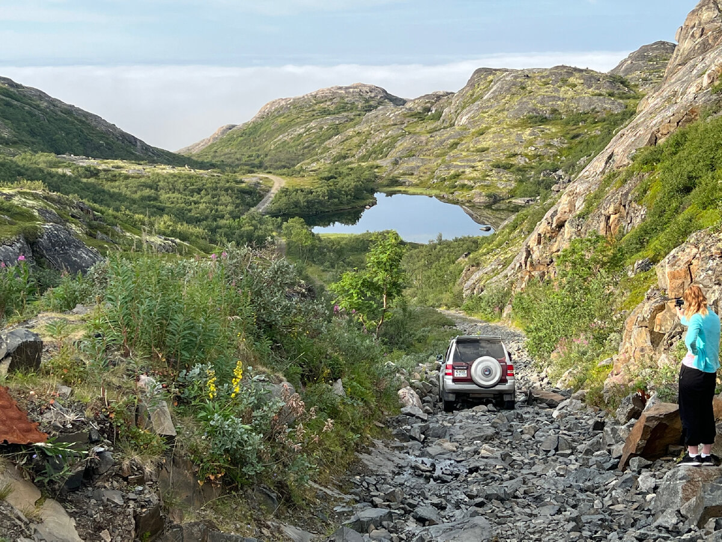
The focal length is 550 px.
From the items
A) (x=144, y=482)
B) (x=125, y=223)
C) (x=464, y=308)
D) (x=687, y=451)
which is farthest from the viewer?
(x=464, y=308)

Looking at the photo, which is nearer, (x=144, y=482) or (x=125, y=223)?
(x=144, y=482)

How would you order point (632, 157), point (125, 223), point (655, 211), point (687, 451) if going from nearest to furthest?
point (687, 451), point (655, 211), point (632, 157), point (125, 223)

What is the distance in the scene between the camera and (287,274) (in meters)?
10.5

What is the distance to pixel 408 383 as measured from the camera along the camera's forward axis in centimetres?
1559

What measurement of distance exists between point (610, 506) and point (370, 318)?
73.9 ft

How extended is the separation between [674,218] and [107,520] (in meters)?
20.6

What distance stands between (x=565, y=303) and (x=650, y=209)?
263 inches

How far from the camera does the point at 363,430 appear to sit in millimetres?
10047

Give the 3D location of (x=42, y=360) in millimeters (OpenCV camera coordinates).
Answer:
(-3122, 876, 5426)

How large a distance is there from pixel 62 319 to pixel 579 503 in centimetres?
672

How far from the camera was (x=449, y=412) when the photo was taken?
45.1ft

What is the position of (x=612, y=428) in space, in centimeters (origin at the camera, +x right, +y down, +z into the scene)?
(432, 270, 952)

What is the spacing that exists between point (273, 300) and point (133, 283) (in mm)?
3766

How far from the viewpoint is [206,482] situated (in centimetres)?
518

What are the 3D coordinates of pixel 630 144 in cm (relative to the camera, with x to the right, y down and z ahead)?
(1488, -700, 3059)

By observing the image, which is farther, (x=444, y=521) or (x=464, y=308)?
(x=464, y=308)

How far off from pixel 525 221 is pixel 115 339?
1943 inches

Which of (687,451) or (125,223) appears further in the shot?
(125,223)

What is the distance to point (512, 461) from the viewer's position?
29.6 feet

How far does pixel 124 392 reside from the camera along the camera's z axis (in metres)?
5.25

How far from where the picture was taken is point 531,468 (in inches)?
337

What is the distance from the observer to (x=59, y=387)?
4.98 metres
